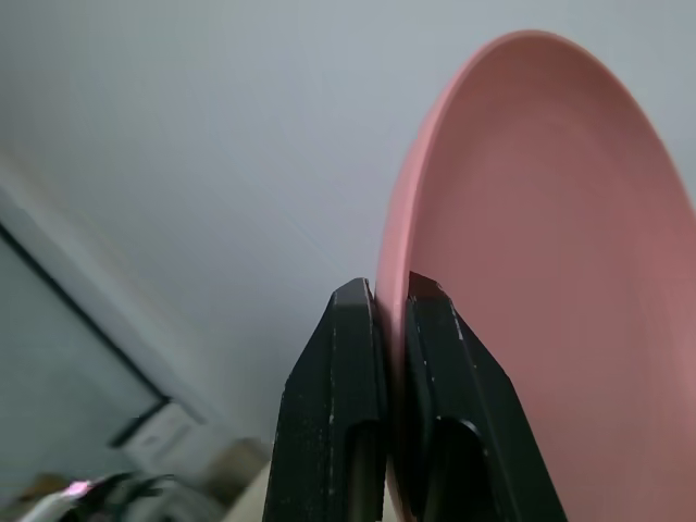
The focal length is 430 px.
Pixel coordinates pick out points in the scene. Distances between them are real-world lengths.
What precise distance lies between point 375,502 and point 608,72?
0.162m

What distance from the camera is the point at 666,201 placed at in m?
0.189

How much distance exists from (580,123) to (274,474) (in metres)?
0.170

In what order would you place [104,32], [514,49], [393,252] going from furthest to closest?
1. [104,32]
2. [514,49]
3. [393,252]

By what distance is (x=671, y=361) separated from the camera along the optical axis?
186mm

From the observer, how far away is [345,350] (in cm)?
6.9

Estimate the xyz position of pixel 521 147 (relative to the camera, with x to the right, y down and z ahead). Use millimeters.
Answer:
(62, -39, 147)

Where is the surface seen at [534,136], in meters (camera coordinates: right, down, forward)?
(0.068, -0.044, 0.151)

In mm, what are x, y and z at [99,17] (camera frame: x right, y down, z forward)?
(-478, -477, 829)

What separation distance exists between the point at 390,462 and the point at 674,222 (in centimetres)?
19.2

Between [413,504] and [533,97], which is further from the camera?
[533,97]

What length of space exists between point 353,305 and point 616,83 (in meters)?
0.145

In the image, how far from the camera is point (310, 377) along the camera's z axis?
0.219ft

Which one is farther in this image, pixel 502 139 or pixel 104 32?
pixel 104 32

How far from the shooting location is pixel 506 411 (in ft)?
0.206

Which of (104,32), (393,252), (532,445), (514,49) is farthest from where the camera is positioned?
(104,32)

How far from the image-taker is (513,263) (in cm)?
13.6

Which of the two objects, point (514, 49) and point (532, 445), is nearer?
point (532, 445)

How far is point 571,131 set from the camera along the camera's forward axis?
0.165 m

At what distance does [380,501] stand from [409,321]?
28 mm

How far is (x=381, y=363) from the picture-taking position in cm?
6.8

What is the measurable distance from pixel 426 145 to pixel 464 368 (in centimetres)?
4.8

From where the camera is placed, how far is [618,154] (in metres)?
0.181
